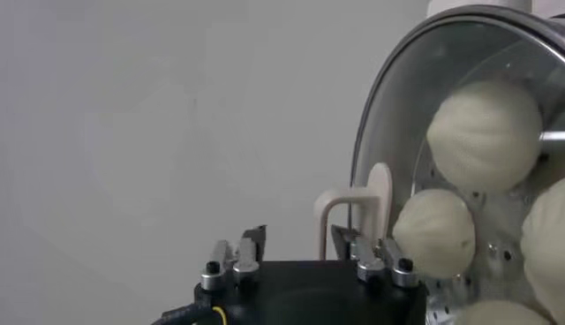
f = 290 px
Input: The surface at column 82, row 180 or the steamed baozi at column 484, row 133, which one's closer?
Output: The steamed baozi at column 484, row 133.
